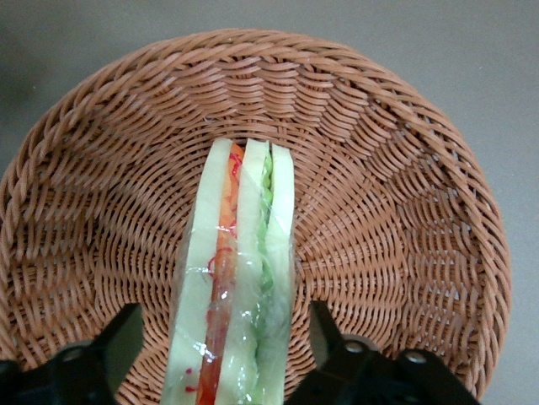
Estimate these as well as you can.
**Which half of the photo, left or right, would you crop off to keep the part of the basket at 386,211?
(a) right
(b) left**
b

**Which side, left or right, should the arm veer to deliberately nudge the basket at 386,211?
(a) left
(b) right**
b

